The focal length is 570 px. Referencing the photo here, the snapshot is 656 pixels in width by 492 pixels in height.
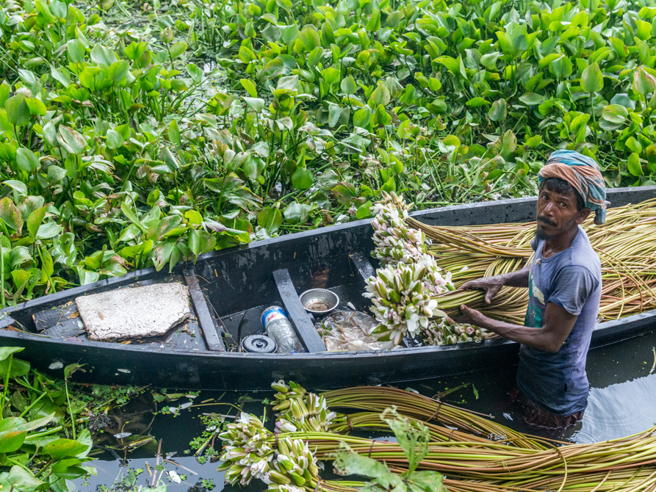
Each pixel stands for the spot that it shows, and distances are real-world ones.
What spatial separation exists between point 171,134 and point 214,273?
1013 millimetres

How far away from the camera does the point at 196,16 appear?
5.79 m

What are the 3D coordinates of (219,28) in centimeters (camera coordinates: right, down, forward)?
(-104, -210, 560)

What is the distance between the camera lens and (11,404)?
2.45 meters

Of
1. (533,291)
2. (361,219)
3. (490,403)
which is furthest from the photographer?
(361,219)

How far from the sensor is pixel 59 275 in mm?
3114

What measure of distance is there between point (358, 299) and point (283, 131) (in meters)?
1.17

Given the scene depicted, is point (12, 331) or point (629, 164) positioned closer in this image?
point (12, 331)

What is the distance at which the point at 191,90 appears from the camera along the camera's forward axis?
462 centimetres

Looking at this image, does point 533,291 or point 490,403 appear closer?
point 533,291

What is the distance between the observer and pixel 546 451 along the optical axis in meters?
2.24

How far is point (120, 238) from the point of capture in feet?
9.87

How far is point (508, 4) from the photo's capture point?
4.96 metres

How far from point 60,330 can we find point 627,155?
147 inches

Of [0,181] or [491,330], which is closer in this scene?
[491,330]

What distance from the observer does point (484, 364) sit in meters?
2.75

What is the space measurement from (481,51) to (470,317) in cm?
268

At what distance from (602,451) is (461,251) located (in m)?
1.26

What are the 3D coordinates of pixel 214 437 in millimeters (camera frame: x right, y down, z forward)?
(-502, 853, 2559)

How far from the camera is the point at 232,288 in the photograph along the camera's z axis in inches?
122

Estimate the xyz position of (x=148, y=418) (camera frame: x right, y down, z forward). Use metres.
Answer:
(-0.81, 0.78, 2.60)

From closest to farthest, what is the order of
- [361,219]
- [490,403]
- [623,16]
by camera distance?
1. [490,403]
2. [361,219]
3. [623,16]

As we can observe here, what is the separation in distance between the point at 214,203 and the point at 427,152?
5.15ft
